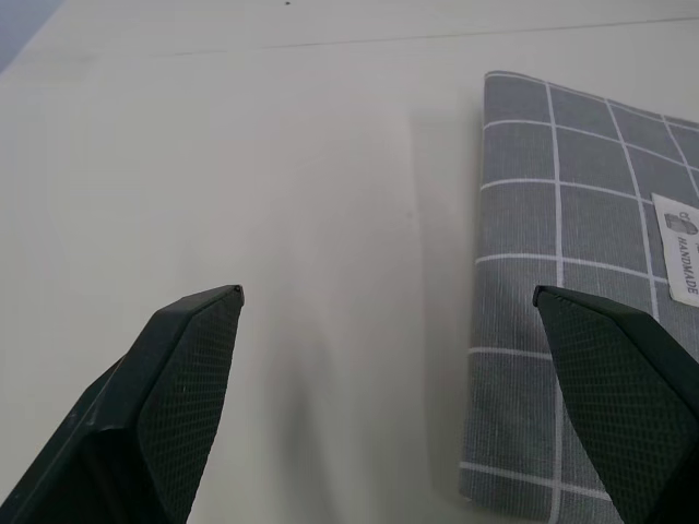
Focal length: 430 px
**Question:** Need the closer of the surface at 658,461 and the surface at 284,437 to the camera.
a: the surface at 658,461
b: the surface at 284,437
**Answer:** a

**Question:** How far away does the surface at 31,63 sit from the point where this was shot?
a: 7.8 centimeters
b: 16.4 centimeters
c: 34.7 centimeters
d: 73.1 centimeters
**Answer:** c

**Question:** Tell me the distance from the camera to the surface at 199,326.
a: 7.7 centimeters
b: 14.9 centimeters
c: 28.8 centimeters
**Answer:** a

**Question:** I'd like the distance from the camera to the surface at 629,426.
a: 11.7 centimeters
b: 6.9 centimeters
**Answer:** b

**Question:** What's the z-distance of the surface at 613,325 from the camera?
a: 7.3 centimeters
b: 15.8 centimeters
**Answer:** a

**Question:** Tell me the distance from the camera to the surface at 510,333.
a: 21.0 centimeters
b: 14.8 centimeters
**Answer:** b

